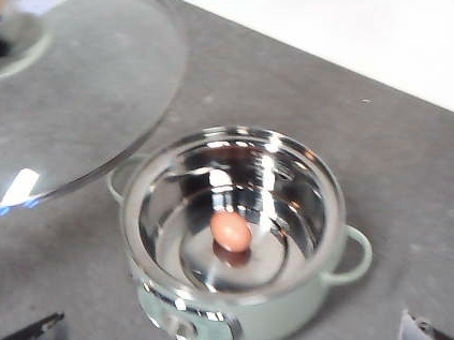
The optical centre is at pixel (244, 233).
In millimeters, what is the displacement from the camera's optical center to the egg? Use the axes x right, y down, z forward.
Answer:
(-16, -5, 547)
